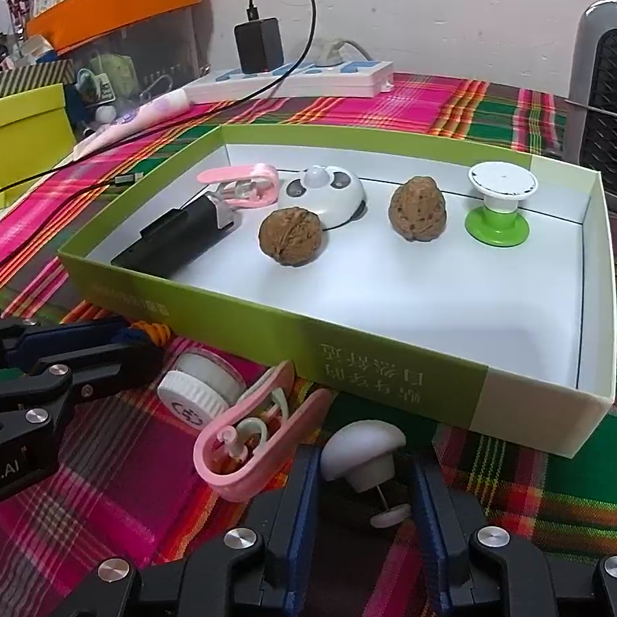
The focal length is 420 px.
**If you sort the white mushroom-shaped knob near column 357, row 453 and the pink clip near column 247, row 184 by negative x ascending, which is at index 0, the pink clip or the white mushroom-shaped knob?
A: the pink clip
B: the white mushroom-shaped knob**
B

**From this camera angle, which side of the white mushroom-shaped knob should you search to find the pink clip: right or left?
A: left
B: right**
A

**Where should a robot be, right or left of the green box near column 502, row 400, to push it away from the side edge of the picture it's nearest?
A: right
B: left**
A

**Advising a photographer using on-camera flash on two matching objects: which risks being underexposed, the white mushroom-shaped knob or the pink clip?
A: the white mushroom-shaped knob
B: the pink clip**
B

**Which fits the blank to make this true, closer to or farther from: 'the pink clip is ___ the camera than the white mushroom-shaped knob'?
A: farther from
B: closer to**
A

